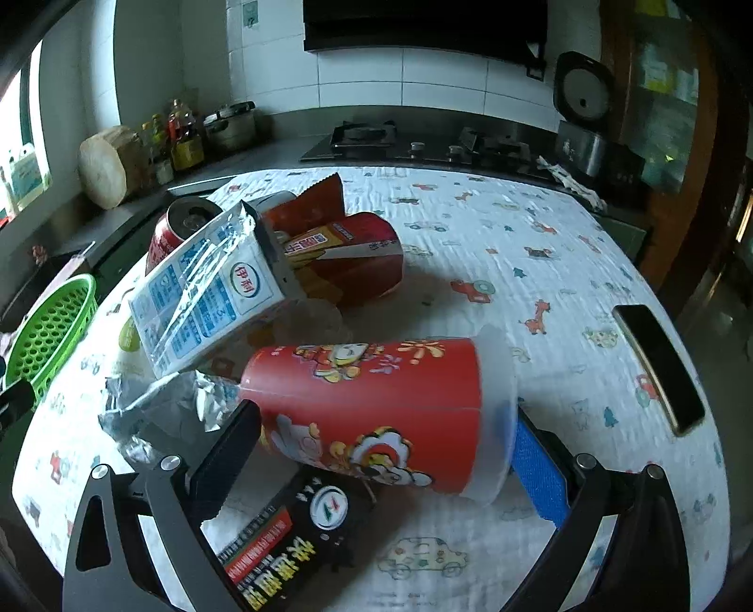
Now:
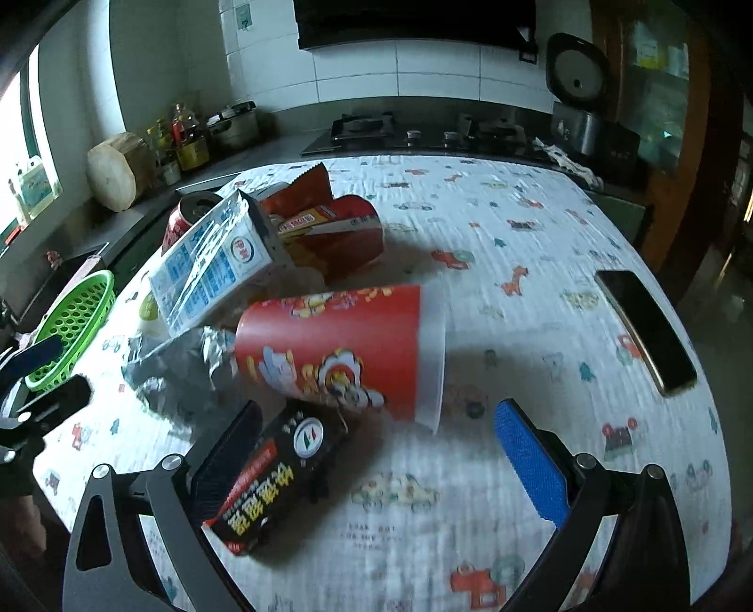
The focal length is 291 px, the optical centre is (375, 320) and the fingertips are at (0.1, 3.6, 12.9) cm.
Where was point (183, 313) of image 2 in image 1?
[170, 351]
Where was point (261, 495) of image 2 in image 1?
[278, 571]
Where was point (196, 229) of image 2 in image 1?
[187, 247]
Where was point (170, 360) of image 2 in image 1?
[157, 413]
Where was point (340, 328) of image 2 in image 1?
[380, 398]
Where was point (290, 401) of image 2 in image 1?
[304, 467]
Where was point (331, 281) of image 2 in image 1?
[345, 309]
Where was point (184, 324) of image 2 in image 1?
[171, 363]
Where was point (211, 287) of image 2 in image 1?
[205, 324]
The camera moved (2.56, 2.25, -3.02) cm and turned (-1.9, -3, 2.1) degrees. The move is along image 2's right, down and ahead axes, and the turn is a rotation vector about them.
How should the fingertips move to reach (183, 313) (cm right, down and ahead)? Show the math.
Same point in image 1: (170, 351)
Lens distortion: too large to triangulate
Depth by eye ≈ 17.6 cm
Right of the camera ≈ -13.8 cm
Down from the camera ≈ -0.5 cm
From the fingertips = (right, down, depth) − fingertips = (-13.8, -0.5, 17.6) − (0.1, 3.6, 12.9) = (-13.9, -4.1, 4.7) cm
Between the fingers? no
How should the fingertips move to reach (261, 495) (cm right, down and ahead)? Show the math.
Same point in image 1: (278, 571)
Lens distortion: too large to triangulate
Depth by eye ≈ 13.2 cm
Right of the camera ≈ -6.4 cm
Down from the camera ≈ 9.8 cm
From the fingertips = (right, down, depth) − fingertips = (-6.4, 9.8, 13.2) − (0.1, 3.6, 12.9) = (-6.5, 6.2, 0.3) cm
Between the fingers? no
